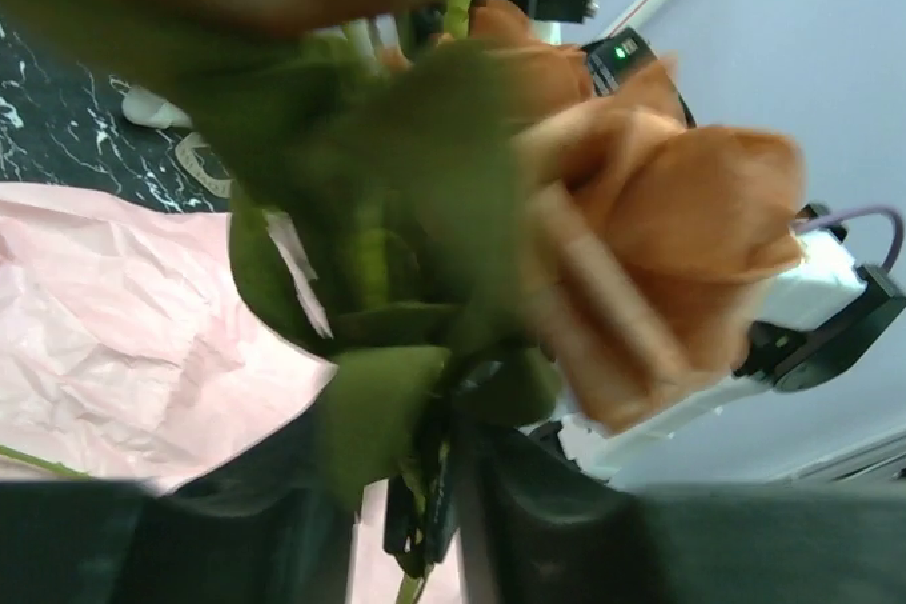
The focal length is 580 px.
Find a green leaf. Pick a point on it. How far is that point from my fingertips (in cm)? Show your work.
Where the fingertips would meet: at (402, 379), depth ≈ 14.9 cm
Green leaf: at (377, 392), depth ≈ 9.3 cm
Ahead = object depth - fingertip depth = 9.3 - 14.9 = -5.6 cm
Right of the fingertips ≈ -0.3 cm
Down from the fingertips ≈ -0.5 cm
Distance = √(ahead² + right² + down²) = √((-5.6)² + (-0.3)² + (-0.5)²) = 5.6 cm
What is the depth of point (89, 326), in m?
0.449
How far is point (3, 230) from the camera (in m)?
0.445
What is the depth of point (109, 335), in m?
0.456
